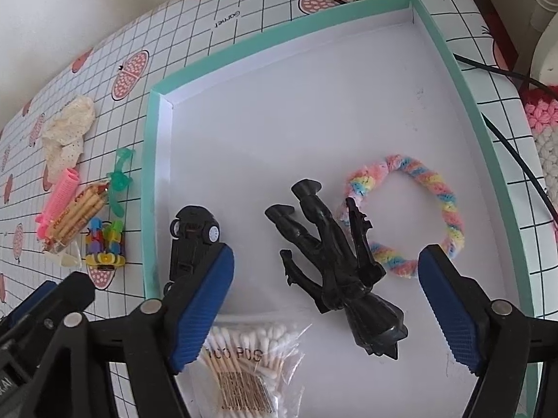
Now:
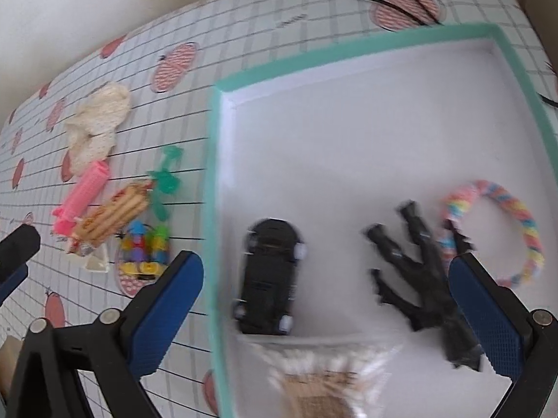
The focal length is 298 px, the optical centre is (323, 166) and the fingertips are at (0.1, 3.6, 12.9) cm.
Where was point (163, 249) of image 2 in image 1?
[117, 241]
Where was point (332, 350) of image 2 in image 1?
[249, 328]
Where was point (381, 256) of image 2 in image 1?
[284, 236]
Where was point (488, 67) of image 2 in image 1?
[410, 38]
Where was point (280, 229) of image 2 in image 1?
[198, 214]
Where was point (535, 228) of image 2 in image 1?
[453, 203]
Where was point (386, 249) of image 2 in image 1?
[288, 229]
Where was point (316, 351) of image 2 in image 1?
[231, 328]
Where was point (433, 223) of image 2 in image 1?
[339, 202]
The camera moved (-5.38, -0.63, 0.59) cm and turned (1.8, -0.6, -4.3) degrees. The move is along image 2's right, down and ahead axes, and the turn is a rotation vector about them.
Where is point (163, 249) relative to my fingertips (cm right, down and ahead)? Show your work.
Match in image 1: (117, 241)
Lens distortion: too large to triangulate
Estimated depth ≈ 19.2 cm
Right of the camera ≈ -11.9 cm
Down from the camera ≈ 6.2 cm
Offset = (right, down, depth) - fingertips = (-11.9, 6.2, 19.2) - (0.1, 3.6, 12.9) = (-12.0, 2.6, 6.3) cm
Would closing now pinch that exact spot? no
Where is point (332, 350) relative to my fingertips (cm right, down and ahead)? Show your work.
Match in image 1: (249, 328)
Lens distortion: too large to triangulate
Estimated depth ≈ 13.5 cm
Right of the camera ≈ 0.5 cm
Down from the camera ≈ 9.7 cm
Offset = (right, down, depth) - fingertips = (0.5, 9.7, 13.5) - (0.1, 3.6, 12.9) = (0.4, 6.1, 0.6) cm
Would closing now pinch that exact spot? no
